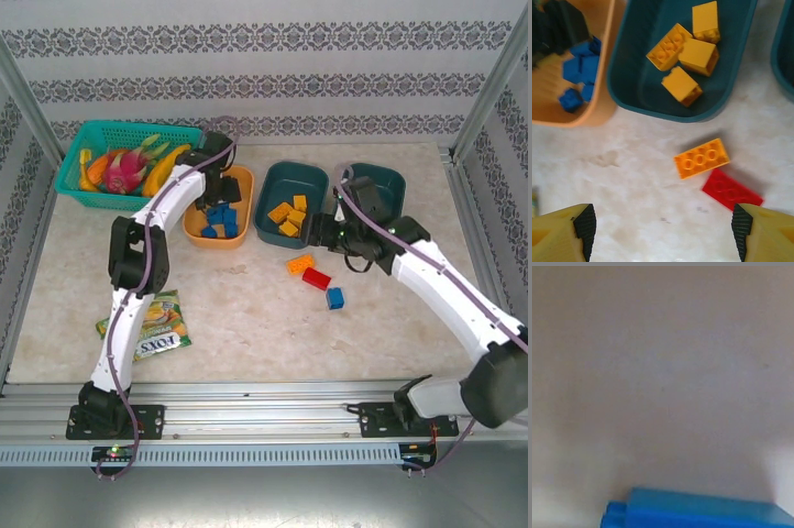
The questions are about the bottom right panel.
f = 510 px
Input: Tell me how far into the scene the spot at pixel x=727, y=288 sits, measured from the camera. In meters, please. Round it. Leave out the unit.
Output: 0.13
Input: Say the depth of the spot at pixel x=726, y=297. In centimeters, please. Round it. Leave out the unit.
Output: 13
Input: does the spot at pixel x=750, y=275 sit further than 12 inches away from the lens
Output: No.
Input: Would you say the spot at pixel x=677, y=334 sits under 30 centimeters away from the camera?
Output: Yes.
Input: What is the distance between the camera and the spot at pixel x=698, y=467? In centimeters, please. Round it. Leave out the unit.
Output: 13
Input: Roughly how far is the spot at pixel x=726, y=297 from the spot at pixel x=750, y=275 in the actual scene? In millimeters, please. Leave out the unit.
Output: 8
